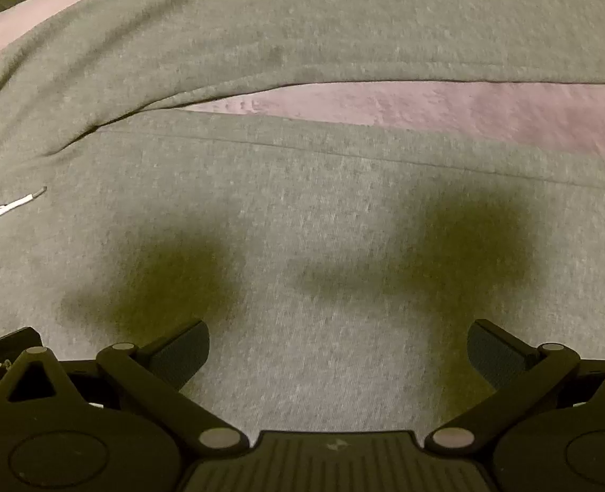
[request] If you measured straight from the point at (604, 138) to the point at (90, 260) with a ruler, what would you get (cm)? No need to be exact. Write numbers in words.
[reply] Forty centimetres.
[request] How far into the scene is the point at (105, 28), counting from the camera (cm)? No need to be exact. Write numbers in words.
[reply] Twenty-nine centimetres.
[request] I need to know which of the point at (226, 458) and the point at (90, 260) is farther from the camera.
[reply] The point at (90, 260).
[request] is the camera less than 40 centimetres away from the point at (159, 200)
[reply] Yes.
